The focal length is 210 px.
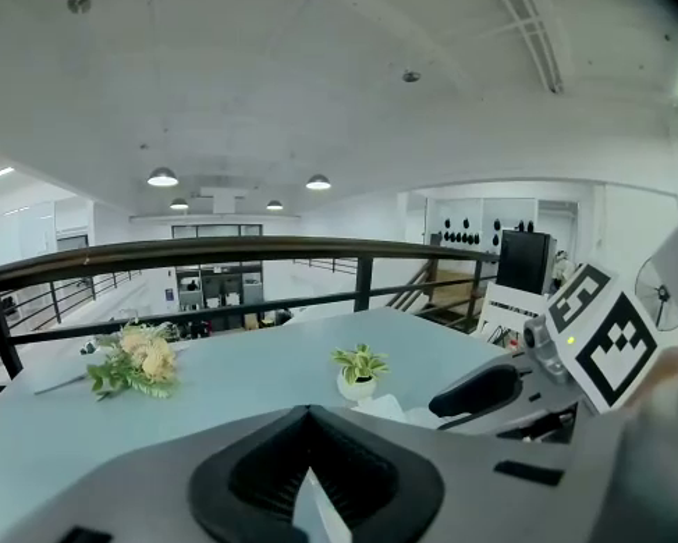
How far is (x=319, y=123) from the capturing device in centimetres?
365.3

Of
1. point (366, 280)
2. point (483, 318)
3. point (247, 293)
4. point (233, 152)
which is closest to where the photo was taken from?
point (366, 280)

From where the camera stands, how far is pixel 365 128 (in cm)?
388.5

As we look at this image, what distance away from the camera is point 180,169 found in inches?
158.54

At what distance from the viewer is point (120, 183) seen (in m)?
3.076

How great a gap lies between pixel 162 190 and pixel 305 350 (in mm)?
6409

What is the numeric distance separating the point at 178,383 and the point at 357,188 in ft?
16.079

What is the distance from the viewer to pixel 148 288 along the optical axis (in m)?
4.526

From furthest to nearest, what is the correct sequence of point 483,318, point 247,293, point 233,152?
point 247,293 → point 233,152 → point 483,318

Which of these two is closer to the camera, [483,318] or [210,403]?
[210,403]

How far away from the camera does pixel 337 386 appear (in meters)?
0.327

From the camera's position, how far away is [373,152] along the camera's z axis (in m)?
4.093

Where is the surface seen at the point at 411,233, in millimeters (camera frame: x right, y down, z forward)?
(1793, -959, 5202)

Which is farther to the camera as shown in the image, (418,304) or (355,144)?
(355,144)

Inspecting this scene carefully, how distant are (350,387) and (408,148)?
4251 mm

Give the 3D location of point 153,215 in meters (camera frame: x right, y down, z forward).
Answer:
(-5.172, -1.808, 4.594)

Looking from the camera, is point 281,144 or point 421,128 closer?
point 421,128

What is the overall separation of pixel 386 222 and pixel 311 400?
4.668 m

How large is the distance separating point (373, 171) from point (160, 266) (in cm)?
445.6

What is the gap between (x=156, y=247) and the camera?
0.427 meters

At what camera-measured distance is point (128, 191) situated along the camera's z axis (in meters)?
3.554

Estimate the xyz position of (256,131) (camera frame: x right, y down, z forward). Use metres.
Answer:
(-1.504, -2.816, 3.607)

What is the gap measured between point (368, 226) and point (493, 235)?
2.858 m
